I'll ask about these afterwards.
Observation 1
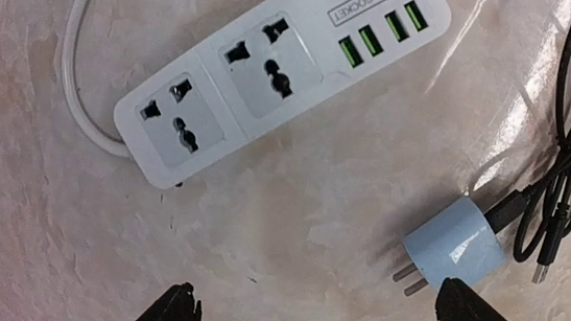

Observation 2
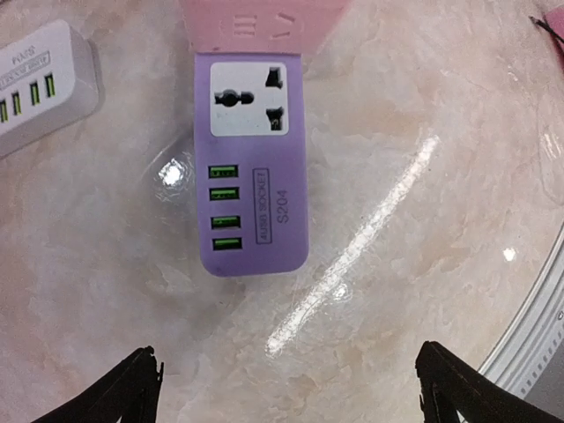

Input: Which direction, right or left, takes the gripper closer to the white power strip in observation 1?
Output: right
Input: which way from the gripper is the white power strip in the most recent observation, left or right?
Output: left
